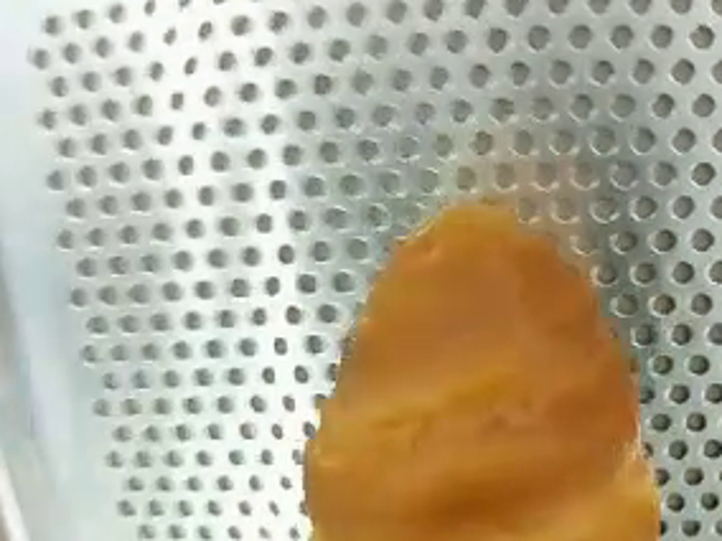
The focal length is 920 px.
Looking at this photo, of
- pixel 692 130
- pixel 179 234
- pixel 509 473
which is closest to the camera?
pixel 509 473

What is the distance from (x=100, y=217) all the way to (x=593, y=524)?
14.2cm

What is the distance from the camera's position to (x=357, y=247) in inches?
7.92

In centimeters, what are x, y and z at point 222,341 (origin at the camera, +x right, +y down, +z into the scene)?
(-3.2, 1.6, 21.1)

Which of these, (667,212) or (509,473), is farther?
(667,212)

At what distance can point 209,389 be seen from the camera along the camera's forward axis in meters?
0.214

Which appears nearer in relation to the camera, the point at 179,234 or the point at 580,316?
the point at 580,316

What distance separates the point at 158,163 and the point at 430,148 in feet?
0.201

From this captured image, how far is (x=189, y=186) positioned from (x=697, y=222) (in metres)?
0.109

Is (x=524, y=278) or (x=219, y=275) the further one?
(x=219, y=275)

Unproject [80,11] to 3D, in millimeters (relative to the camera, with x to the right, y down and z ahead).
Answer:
(-63, -59, 195)

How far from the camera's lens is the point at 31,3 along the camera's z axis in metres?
0.196

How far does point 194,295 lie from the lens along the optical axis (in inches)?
8.20

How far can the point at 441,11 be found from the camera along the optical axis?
0.602 feet

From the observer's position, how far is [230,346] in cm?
21.0

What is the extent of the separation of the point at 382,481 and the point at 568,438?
0.074ft

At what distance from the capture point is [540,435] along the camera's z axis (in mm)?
103

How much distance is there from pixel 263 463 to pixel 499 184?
87 mm

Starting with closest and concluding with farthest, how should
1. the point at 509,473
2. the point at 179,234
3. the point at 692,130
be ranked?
the point at 509,473 < the point at 692,130 < the point at 179,234

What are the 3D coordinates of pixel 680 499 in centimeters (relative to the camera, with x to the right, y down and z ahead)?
(7.4, 5.3, 20.3)

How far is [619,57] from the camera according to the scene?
0.177 metres

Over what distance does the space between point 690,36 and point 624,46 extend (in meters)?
0.014

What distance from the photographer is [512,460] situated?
0.103 metres
